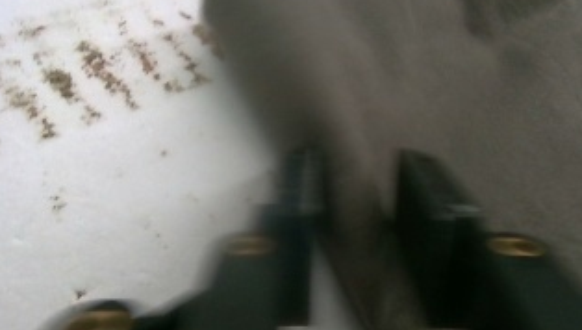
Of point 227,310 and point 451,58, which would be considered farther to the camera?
point 451,58

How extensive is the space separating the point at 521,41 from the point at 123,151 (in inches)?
6.29

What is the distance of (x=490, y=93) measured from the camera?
5.61 inches

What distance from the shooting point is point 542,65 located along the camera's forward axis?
0.159 meters

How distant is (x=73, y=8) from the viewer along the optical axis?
0.429 feet

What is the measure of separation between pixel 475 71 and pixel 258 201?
9.8 centimetres

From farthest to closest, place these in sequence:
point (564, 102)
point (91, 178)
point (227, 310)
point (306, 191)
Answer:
1. point (564, 102)
2. point (91, 178)
3. point (306, 191)
4. point (227, 310)

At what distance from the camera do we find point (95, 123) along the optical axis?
0.370 ft

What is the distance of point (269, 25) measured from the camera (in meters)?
0.108

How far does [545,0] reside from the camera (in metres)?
0.179

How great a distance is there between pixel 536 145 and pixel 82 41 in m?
0.149

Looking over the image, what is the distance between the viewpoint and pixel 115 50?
0.126 metres

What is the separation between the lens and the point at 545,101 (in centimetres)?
14.6

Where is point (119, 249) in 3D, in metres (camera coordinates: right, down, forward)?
(-0.041, 0.020, 0.098)

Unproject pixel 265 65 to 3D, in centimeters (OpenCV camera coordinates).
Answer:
(-0.6, -2.6, 10.7)

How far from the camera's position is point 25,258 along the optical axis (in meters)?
0.093

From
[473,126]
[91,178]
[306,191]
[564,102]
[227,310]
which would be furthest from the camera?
[564,102]

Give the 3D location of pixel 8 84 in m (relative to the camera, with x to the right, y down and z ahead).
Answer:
(-0.077, -0.022, 0.114)

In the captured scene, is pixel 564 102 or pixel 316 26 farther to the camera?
pixel 564 102

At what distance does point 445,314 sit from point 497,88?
0.103 metres

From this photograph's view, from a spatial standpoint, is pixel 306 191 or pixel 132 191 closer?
pixel 306 191

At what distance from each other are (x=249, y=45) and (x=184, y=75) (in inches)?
1.04

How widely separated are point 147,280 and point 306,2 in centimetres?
8.9
